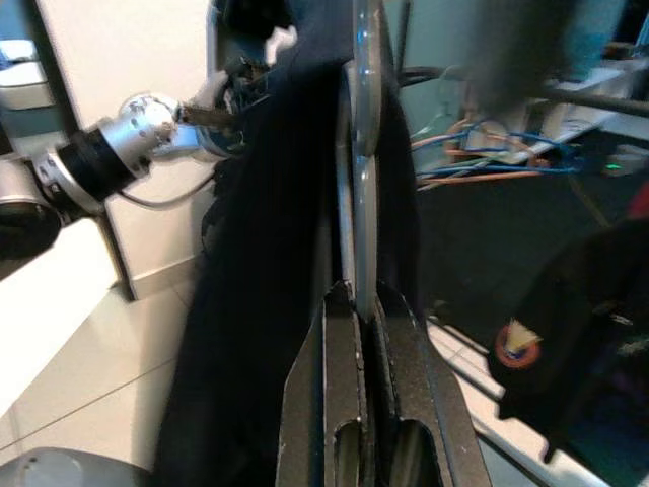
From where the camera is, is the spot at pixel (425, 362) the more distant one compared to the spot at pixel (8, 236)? no
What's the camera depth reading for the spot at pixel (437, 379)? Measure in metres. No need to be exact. about 0.07 m
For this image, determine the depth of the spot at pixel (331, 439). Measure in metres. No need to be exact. about 0.06 m
